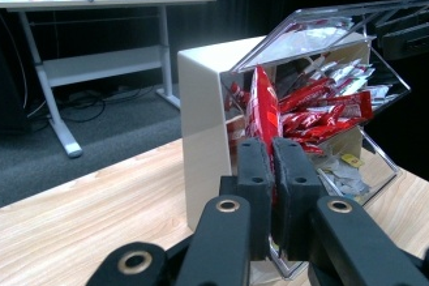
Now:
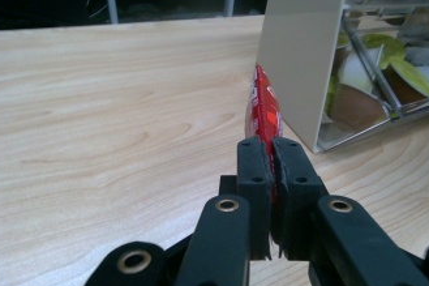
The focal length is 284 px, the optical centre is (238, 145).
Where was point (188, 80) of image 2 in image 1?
[132, 236]
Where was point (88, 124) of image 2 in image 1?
out of view
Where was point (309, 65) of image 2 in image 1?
hidden
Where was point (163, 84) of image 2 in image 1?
[110, 248]
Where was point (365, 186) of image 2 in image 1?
out of view
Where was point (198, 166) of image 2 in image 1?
out of view
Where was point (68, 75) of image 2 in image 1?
[20, 265]
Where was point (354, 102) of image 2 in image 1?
hidden
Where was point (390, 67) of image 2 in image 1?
hidden
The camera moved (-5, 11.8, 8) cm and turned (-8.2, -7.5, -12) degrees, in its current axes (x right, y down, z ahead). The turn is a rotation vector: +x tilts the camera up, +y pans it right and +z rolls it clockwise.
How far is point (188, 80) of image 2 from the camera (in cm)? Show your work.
In image 1: (132, 236)
Lens distortion: small
Without the rotation = (132, 236) rotated by (8.2, 7.5, 12) degrees = (164, 172)
Disparity in y = 172 - 80 = 92 px
Pixels from centre = 172 - 145 = 27 px
Depth = (focal length * move down - pixels from centre * move ahead) / disparity = (284 * 11.8 - 27 * 8) / 92 = (3351.2 - 216) / 92 = 3135.2 / 92 = 34.1 cm
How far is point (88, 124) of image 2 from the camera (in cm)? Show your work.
In image 1: out of view, so can't triangulate
Depth ~ 26.1 cm
